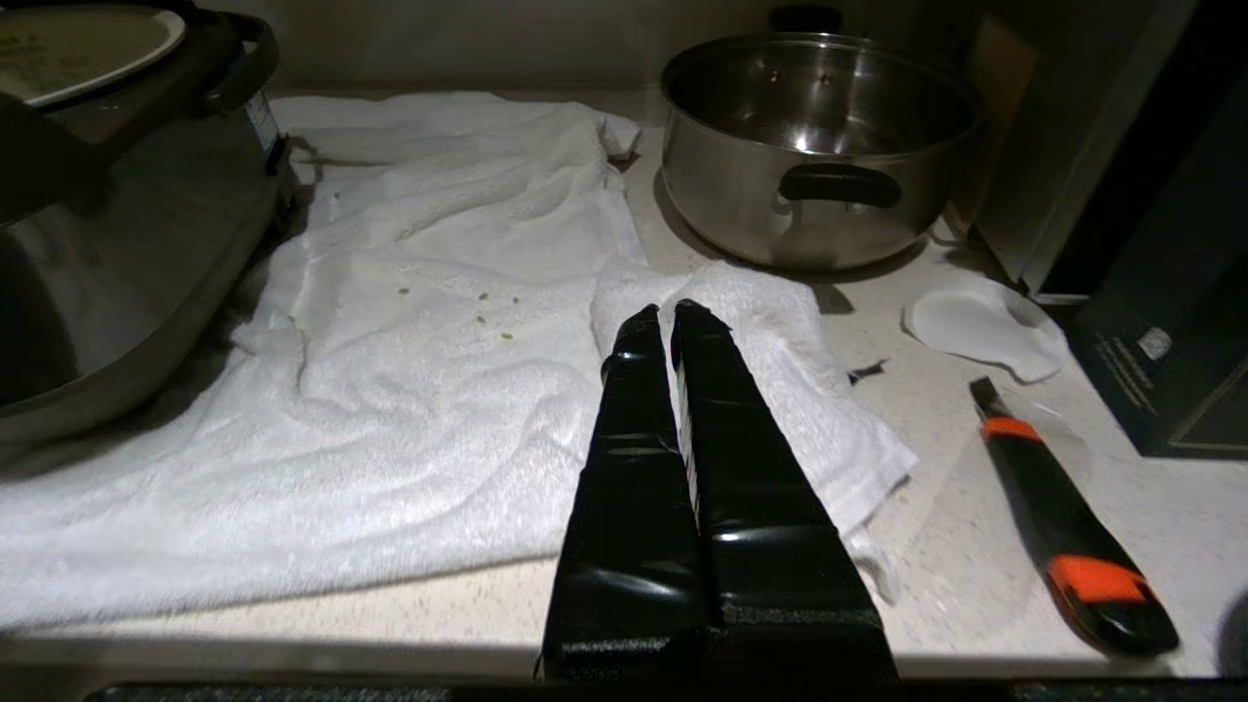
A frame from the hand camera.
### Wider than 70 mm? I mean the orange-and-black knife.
nope

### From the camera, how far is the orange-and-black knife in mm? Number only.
332

